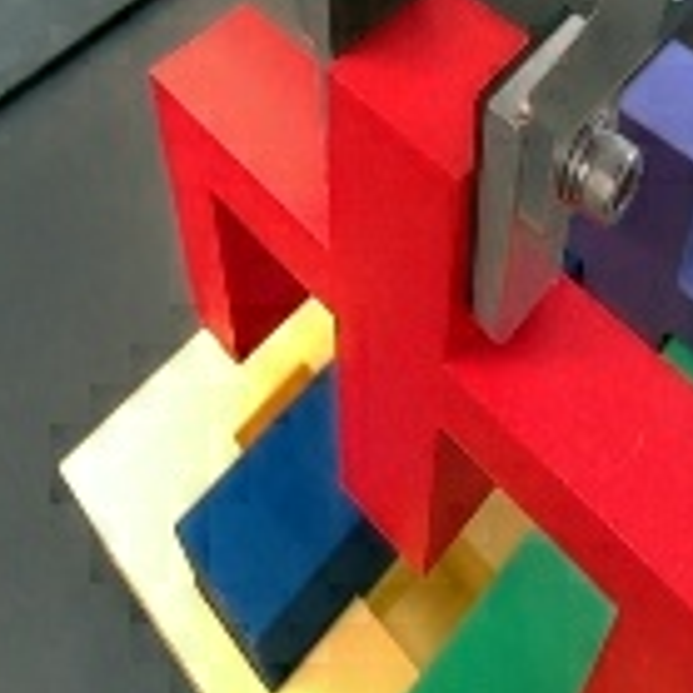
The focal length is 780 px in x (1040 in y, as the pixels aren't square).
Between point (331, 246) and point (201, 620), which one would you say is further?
point (201, 620)

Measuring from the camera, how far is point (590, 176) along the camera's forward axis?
0.368 feet

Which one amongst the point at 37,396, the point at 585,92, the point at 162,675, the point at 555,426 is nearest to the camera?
the point at 585,92

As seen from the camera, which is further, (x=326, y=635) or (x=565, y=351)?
(x=326, y=635)

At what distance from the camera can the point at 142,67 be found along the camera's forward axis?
0.455 meters

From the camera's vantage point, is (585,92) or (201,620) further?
(201,620)

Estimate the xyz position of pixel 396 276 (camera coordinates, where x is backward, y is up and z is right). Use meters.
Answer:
(-0.143, 0.010, 0.009)

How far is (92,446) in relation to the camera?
26.8cm

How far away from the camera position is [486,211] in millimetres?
122

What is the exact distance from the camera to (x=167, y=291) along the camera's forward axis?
1.221 feet

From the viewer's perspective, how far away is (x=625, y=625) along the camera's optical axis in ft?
0.444

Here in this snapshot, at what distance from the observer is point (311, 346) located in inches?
10.97

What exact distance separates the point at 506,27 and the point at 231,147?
65 millimetres

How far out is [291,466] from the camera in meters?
0.224

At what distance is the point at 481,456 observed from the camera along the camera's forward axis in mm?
148

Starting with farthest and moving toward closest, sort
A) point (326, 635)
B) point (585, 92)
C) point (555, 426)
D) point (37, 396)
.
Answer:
point (37, 396) → point (326, 635) → point (555, 426) → point (585, 92)

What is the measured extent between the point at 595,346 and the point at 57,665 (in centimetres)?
23.0

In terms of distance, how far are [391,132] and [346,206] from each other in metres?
0.022

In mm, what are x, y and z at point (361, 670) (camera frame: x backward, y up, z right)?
(-221, -70, 5)

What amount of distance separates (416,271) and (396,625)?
0.132 metres

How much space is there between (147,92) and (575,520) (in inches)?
14.49

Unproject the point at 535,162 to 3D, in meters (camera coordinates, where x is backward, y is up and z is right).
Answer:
(-0.113, 0.020, 0.028)

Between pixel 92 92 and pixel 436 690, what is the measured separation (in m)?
0.350
